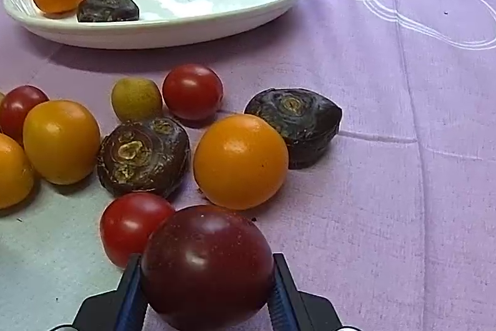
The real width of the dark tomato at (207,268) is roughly 3.6 cm.
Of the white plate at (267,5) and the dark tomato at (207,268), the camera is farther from the white plate.
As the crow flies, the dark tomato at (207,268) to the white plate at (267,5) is 17.7 cm.
